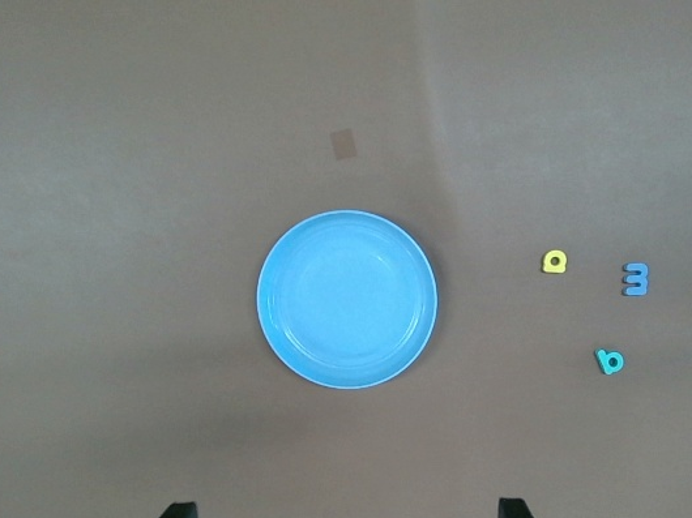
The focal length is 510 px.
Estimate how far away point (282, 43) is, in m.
0.533
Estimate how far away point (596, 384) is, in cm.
59.6
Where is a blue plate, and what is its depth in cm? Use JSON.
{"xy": [347, 286], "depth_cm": 57.3}
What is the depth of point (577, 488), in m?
0.618
